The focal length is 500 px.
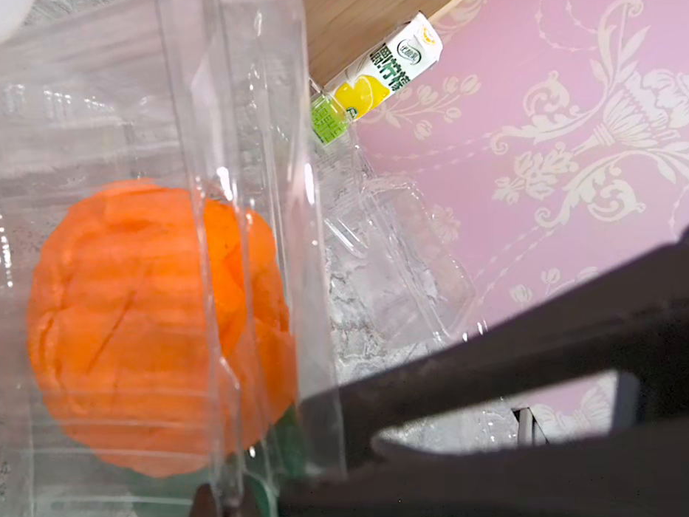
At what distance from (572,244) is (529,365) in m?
0.638

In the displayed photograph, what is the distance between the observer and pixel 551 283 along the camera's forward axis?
708 mm

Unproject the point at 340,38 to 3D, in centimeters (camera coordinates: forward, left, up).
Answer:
(58.5, 0.9, 24.3)

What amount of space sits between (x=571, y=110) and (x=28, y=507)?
0.676m

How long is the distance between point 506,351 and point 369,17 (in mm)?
540

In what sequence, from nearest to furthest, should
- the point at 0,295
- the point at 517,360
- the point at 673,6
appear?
the point at 517,360 → the point at 0,295 → the point at 673,6

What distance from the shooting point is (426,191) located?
2.388ft

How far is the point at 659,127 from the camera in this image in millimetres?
645

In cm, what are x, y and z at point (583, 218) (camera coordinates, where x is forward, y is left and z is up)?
(68.4, -27.5, 4.9)

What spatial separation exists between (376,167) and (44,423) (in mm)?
625

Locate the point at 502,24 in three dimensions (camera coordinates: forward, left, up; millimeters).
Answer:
(665, -187, 274)

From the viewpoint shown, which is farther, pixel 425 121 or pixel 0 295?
pixel 425 121

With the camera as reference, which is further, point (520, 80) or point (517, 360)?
point (520, 80)

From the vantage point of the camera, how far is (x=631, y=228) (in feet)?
2.207

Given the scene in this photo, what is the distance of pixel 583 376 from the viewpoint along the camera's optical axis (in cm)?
10.1

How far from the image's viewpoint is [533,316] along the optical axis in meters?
0.107

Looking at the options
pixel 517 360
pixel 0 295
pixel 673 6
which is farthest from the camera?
pixel 673 6

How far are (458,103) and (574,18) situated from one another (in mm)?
148

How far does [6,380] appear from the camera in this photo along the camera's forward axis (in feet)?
0.501

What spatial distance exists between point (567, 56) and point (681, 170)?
0.553 feet

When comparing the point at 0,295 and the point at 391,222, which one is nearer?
the point at 0,295

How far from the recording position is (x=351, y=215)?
0.516 m

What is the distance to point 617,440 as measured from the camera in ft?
0.263
